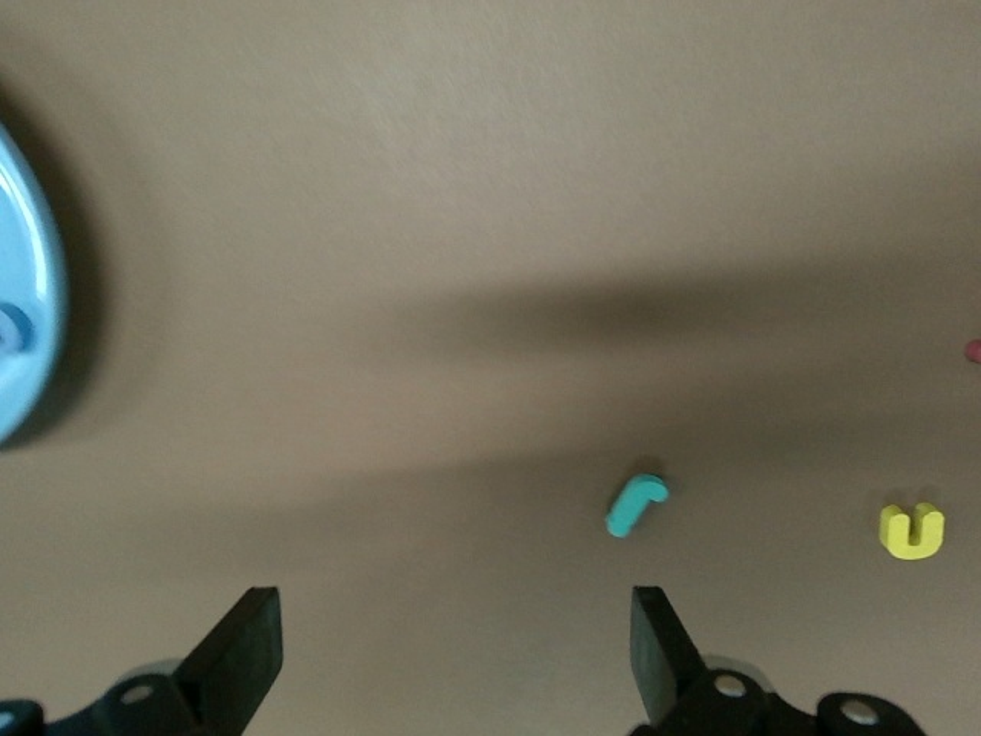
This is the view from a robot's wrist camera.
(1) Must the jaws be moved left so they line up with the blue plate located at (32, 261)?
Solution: yes
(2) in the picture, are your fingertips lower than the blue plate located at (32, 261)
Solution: yes
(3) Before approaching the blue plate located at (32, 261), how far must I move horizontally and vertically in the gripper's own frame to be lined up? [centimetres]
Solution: 18.8 to the left, 10.3 up
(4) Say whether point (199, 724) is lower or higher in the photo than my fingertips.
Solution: lower
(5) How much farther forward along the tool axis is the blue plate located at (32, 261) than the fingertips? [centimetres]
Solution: 9.7
